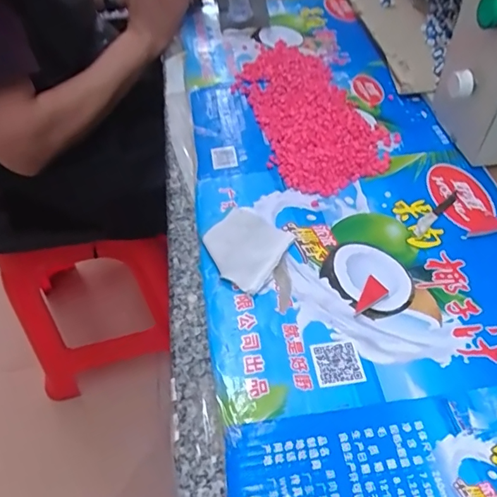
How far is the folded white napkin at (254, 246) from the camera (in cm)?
43.8
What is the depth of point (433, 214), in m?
0.458
